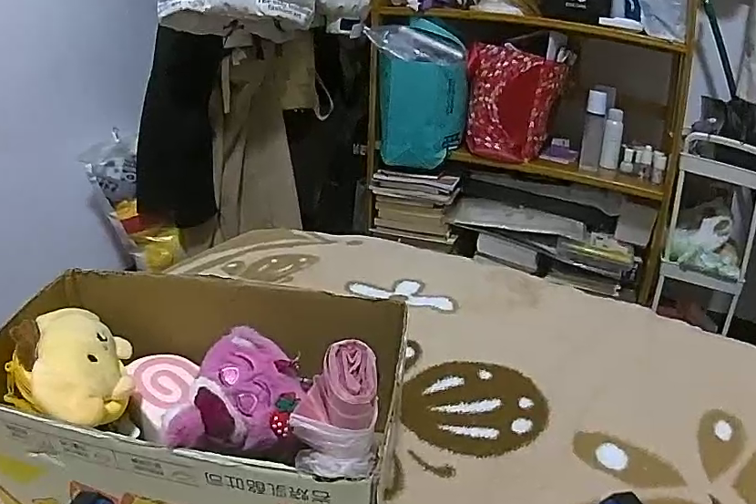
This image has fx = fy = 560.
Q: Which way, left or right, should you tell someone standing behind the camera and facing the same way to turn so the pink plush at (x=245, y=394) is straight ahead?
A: left
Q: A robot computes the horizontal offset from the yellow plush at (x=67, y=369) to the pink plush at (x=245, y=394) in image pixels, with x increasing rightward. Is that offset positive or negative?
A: positive
